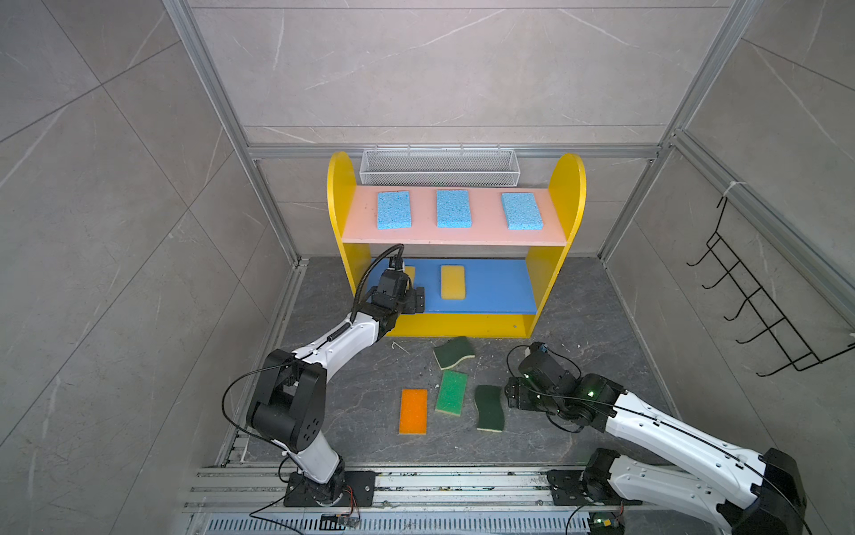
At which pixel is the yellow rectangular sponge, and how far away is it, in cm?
(453, 279), 94.9 cm
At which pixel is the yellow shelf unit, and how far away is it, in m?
(485, 264), 0.990 m
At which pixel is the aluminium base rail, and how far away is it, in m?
(482, 502), 0.742 m
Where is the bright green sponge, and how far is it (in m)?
(450, 398), 0.871 m
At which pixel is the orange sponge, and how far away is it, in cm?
(413, 404), 86.2 cm
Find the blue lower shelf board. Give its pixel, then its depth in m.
(492, 286), 0.947 m
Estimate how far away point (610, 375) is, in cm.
93.7
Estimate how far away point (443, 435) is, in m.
0.830
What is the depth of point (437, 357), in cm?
95.5
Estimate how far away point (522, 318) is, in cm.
104.5
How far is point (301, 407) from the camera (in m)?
0.456
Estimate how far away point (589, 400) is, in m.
0.533
